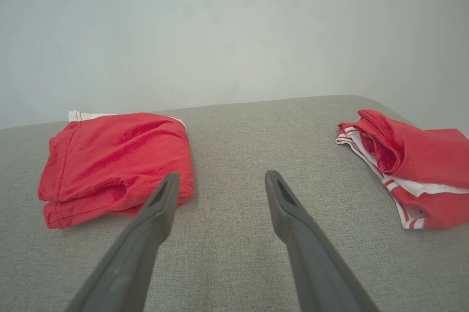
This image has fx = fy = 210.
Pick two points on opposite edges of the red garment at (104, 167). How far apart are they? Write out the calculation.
Real size ≈ 15.7 cm
Endpoints: (41, 179), (190, 153)
Apparent size = sqrt((190 - 41)^2 + (179 - 153)^2) = 151 px
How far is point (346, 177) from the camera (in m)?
0.254
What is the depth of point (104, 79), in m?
0.596
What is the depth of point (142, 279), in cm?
6.6
